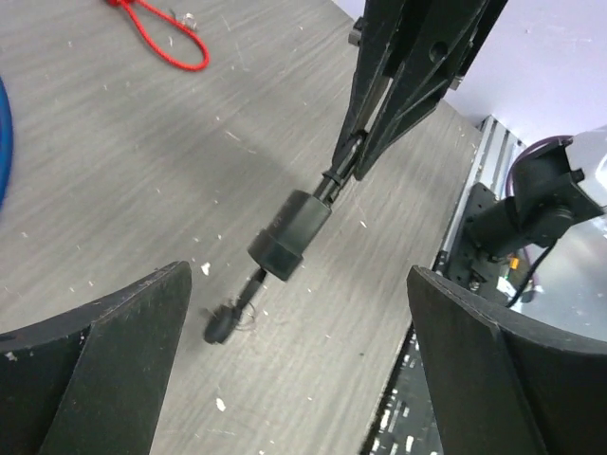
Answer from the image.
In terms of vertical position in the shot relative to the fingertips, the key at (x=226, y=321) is further down.
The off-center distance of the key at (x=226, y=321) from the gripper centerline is 4.6 cm to the left.
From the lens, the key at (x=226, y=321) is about 22.9 cm away.
